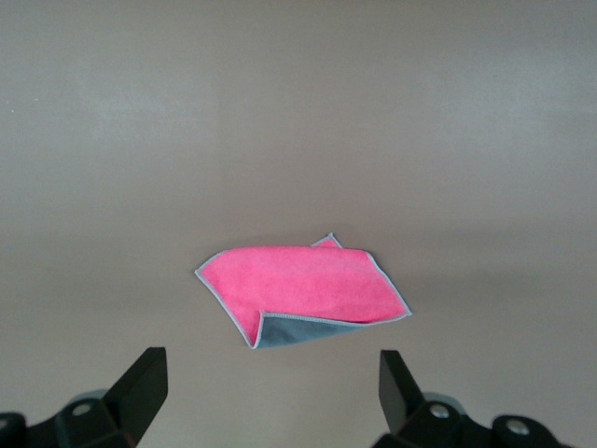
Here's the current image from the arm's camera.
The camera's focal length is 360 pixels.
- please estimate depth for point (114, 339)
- 0.578 m
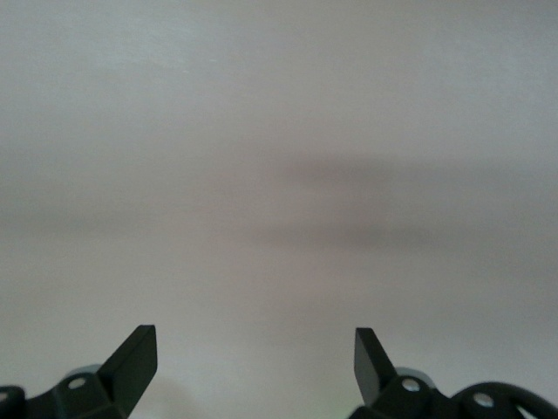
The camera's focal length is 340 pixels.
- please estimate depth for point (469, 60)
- 0.430 m
